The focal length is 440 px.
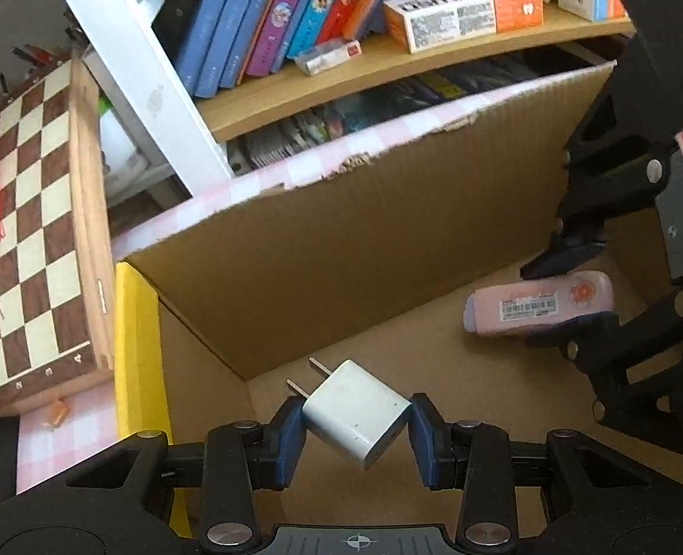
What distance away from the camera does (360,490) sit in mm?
200

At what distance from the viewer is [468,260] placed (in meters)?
0.230

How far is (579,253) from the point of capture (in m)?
0.162

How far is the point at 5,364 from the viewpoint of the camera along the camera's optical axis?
24.9 centimetres

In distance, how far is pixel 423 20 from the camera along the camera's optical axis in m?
0.331

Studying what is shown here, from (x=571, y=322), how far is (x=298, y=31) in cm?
35.4

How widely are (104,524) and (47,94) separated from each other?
0.379m

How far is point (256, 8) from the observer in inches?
13.52

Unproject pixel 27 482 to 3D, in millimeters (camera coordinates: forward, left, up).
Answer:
(248, 245, -153)

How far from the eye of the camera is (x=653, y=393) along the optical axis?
102 millimetres

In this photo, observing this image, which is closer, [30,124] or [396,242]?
[396,242]

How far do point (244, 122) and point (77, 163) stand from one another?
150 millimetres

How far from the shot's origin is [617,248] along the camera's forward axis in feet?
0.729

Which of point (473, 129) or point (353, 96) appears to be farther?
point (353, 96)

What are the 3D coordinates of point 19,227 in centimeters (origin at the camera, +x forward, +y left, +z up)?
(26.9, 24.6, 4.1)

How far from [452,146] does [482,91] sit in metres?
0.367

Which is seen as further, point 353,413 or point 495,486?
point 353,413
